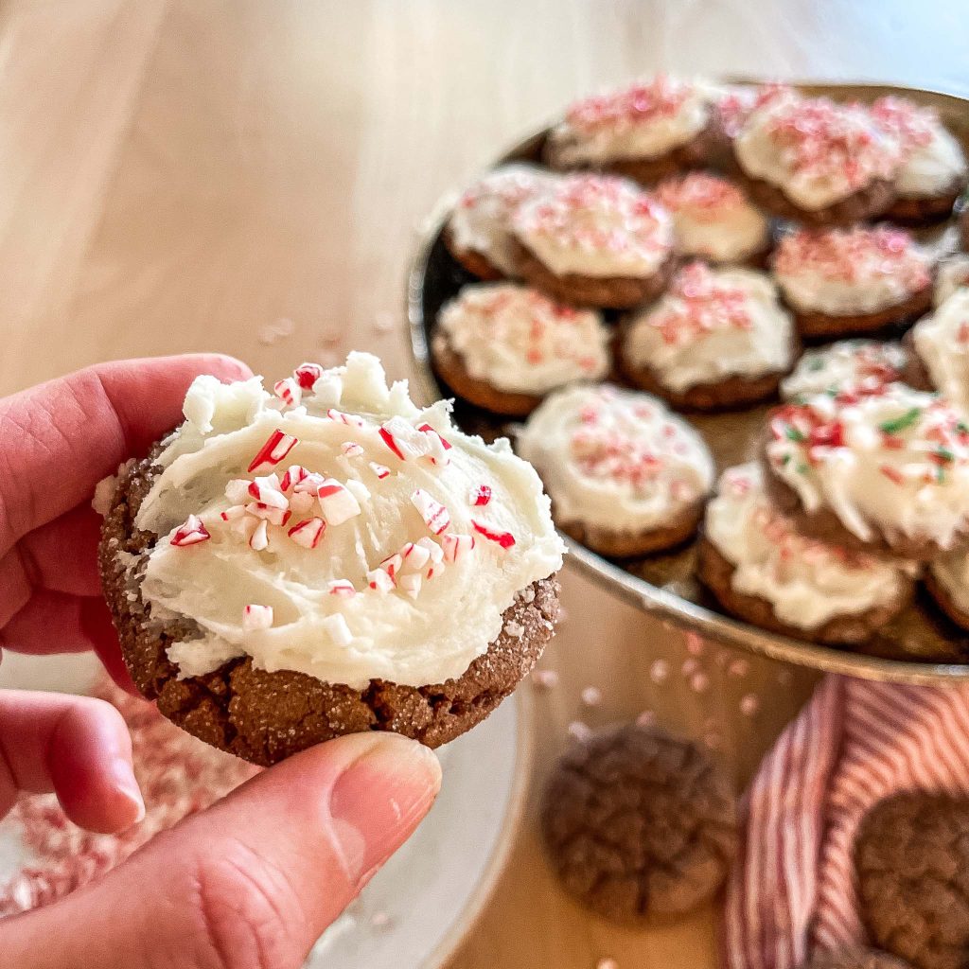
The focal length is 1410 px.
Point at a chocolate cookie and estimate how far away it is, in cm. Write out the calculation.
Location: (296, 695)
Edges: (118, 634), (498, 703)
Size in the image = √((498 - 118)² + (703 - 634)²) = 386 px
Physical size ≈ 5.0 cm
Depth = focal length · physical size / size in the image = 1410 · 5.0 / 386 = 18.3 cm
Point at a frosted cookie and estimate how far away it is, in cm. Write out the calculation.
Location: (328, 567)
Edges: (99, 559), (554, 571)
Size in the image = √((554 - 99)² + (571 - 559)²) = 455 px
Physical size ≈ 5.8 cm
Depth = focal length · physical size / size in the image = 1410 · 5.8 / 455 = 18.0 cm
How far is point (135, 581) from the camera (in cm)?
18.4
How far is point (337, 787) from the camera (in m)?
0.176
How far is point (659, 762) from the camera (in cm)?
27.0
